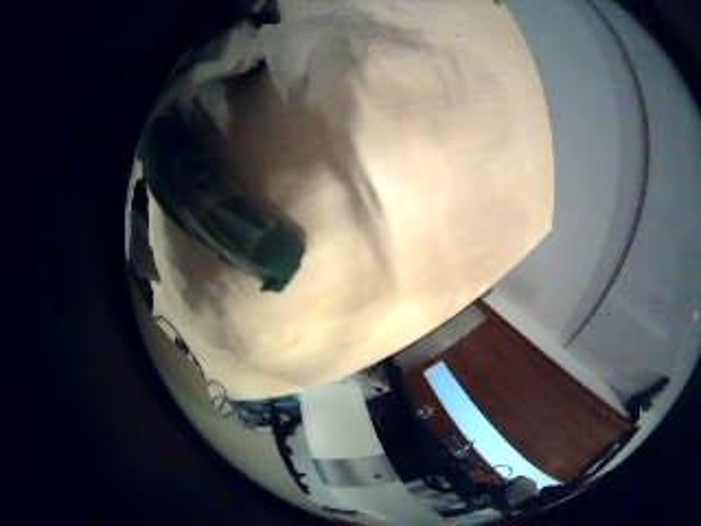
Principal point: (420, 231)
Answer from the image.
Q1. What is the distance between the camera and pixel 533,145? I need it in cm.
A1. 11.8 cm

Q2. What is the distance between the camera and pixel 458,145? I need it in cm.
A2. 8.9 cm

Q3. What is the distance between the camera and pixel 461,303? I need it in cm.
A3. 14.0 cm

